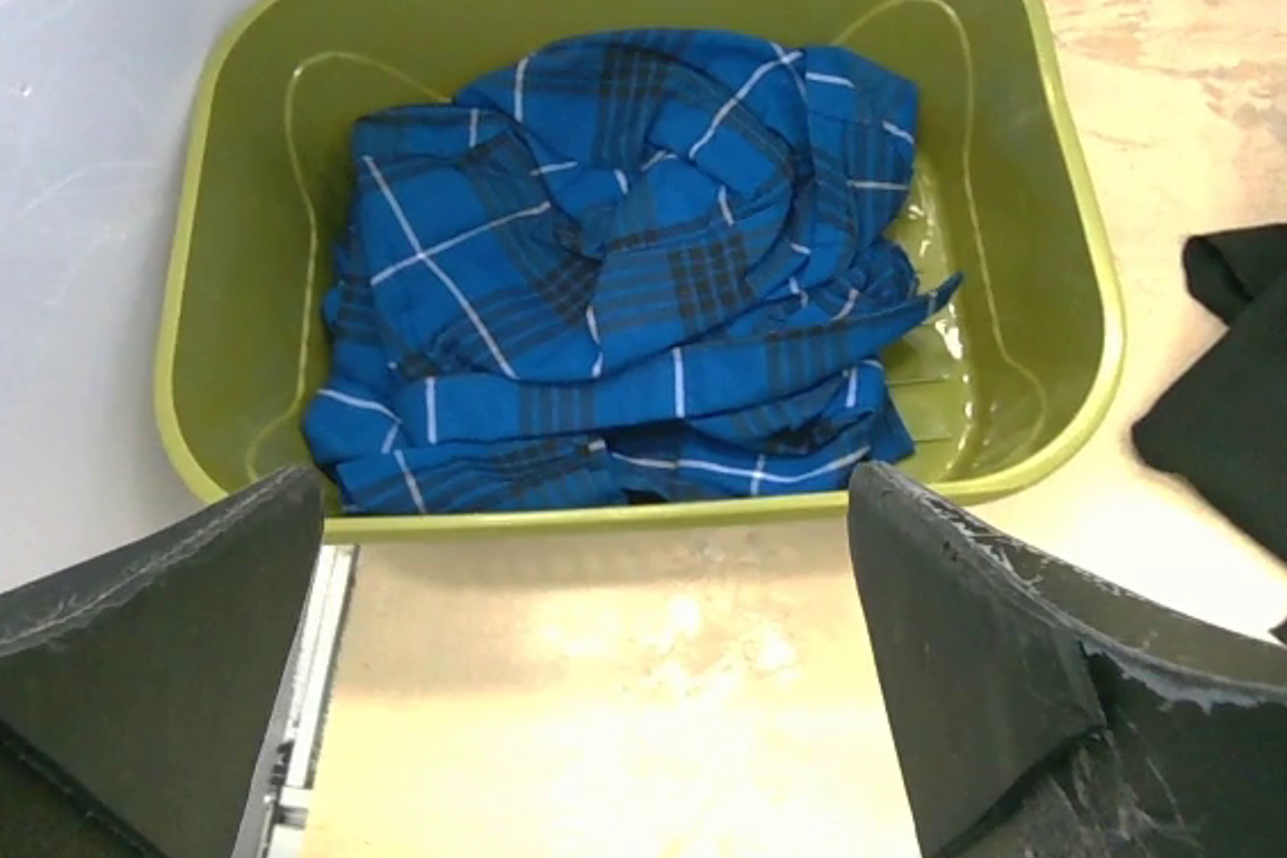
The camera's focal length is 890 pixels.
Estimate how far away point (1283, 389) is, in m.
0.454
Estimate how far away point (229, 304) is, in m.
0.401
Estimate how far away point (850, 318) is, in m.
0.433
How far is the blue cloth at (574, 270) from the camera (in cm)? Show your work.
Actual size: about 30.4 cm
Edge pixels: (336, 285), (899, 250)
Size in the image = sqrt((899 - 336)^2 + (285 - 250)^2) = 564 px
Depth = focal length * actual size / size in the image = 890 * 30.4 / 564 = 48.0 cm
